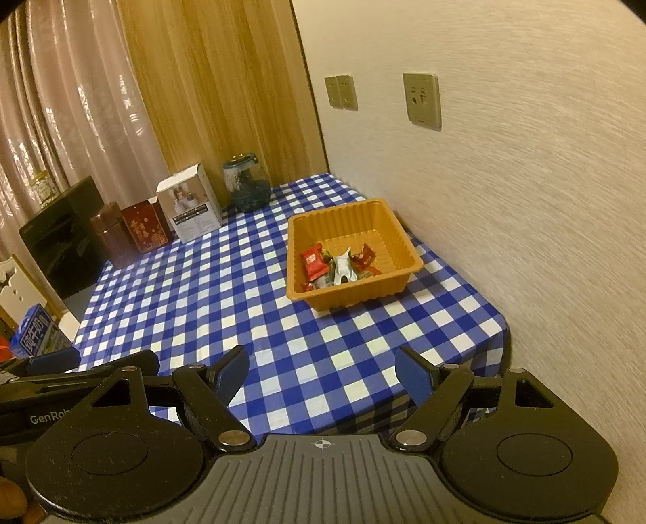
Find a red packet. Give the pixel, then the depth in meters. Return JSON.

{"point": [314, 262], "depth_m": 0.537}

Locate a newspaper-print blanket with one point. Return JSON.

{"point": null}

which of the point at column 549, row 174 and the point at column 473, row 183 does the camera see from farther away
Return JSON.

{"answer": "point at column 473, row 183"}

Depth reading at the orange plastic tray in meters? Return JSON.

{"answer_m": 0.537}

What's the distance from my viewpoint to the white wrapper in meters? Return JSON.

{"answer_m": 0.535}

